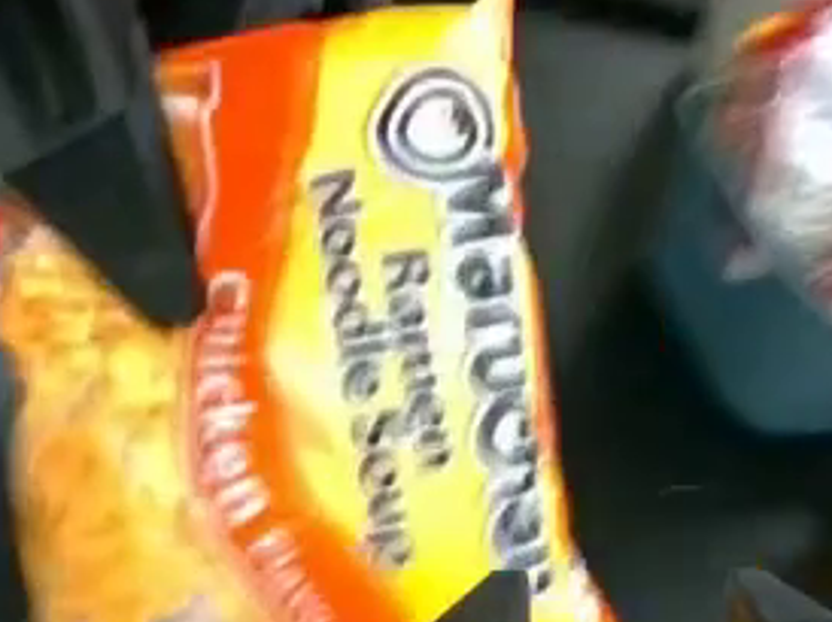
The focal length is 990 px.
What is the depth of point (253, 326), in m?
0.178
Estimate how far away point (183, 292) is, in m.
0.171
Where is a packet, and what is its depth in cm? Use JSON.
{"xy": [289, 474], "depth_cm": 18.2}
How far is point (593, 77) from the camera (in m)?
0.536
